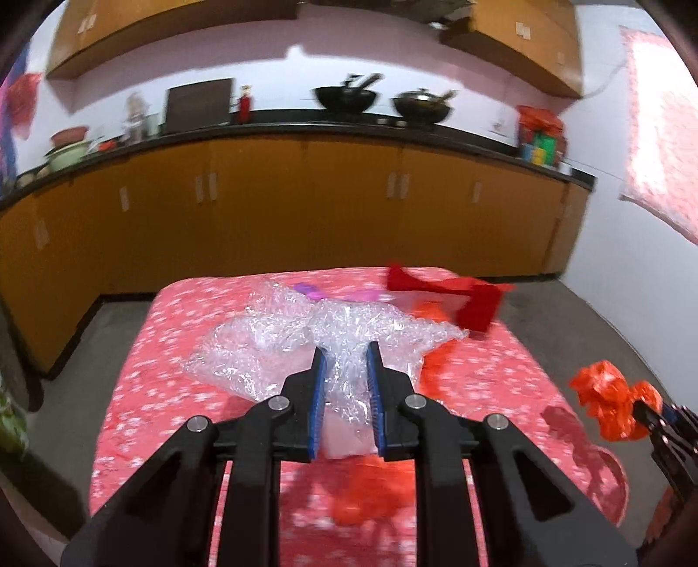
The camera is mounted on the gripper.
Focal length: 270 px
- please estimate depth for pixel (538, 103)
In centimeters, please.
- Its depth is about 135.5 cm.
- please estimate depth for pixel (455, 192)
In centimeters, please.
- Its depth is about 108.9 cm.
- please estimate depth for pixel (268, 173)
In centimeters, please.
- Its depth is about 90.6 cm.
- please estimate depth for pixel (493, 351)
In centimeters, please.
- Its depth is about 32.3 cm.
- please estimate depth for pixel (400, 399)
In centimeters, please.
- Its depth is about 7.9 cm.
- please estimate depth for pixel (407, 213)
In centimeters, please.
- Its depth is about 110.2 cm.
